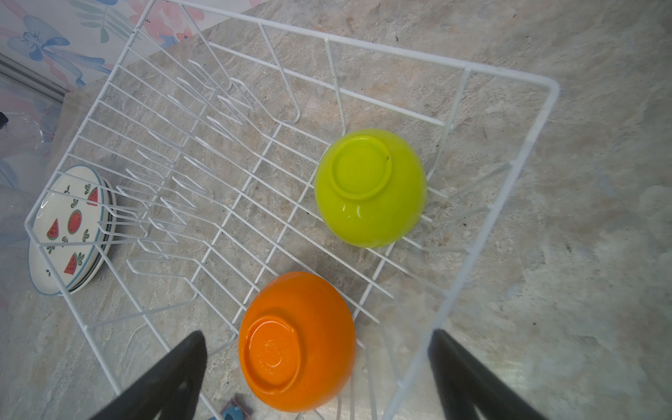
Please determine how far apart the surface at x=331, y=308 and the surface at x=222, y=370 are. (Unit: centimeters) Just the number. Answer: 18.1
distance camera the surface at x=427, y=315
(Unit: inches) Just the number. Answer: 8.9
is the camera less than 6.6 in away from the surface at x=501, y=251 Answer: No
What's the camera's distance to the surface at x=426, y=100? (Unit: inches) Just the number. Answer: 10.7
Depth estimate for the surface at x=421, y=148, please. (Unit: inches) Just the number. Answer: 10.3
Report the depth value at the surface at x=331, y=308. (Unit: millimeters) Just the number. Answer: 211
